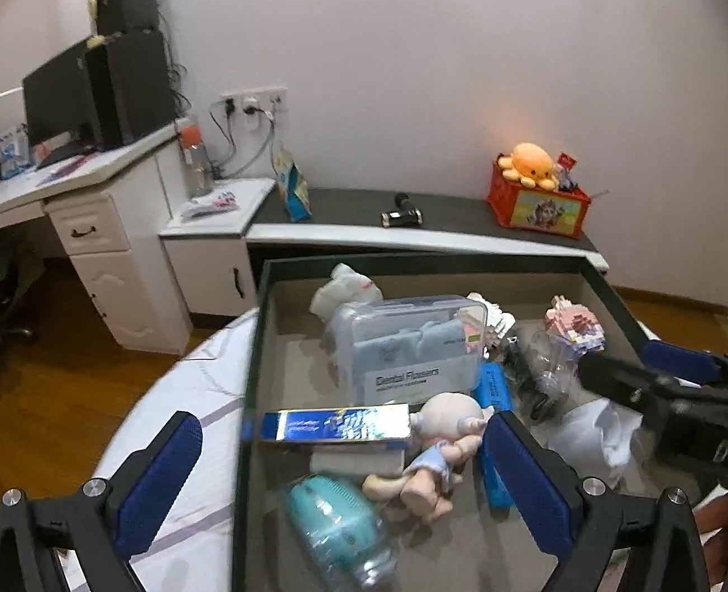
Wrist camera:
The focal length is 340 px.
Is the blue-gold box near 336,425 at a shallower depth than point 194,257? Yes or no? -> Yes.
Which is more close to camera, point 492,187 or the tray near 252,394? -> tray near 252,394
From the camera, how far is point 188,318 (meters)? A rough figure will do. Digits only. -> 1.17
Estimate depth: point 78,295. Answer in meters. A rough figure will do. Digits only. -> 1.35
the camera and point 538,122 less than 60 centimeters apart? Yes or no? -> No.
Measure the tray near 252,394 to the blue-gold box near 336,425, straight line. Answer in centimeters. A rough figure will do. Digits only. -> 5
